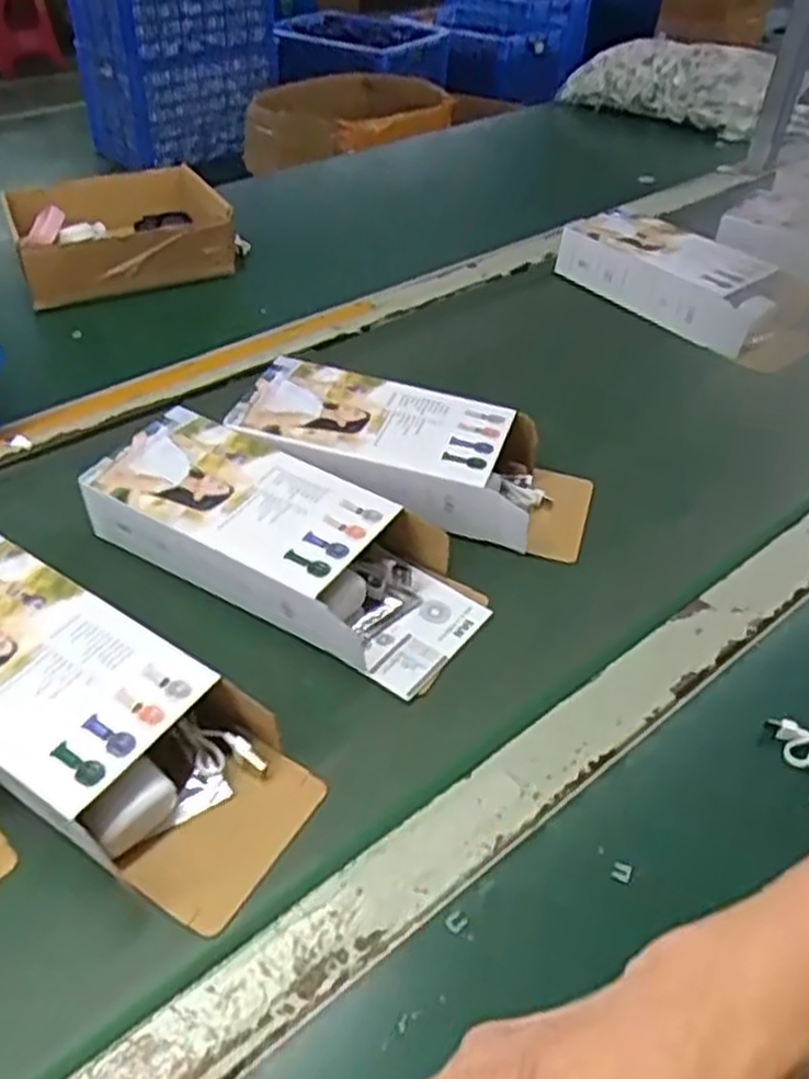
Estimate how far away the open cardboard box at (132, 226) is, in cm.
91.0
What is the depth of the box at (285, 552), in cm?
54.8
